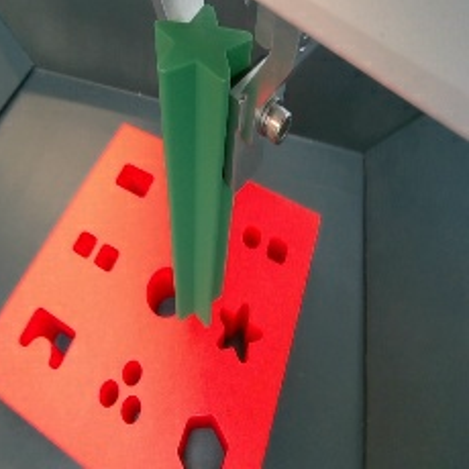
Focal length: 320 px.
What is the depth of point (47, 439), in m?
0.27
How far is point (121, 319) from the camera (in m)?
0.27
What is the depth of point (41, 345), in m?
0.26
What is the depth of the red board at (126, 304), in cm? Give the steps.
Actual span: about 23.0 cm
Edge pixels: (33, 261), (282, 377)
Apparent span = sqrt((282 - 33)^2 + (377 - 261)^2) = 275 px
Distance = focal length * actual span / apparent span = 320 * 23.0 / 275 = 26.8 cm
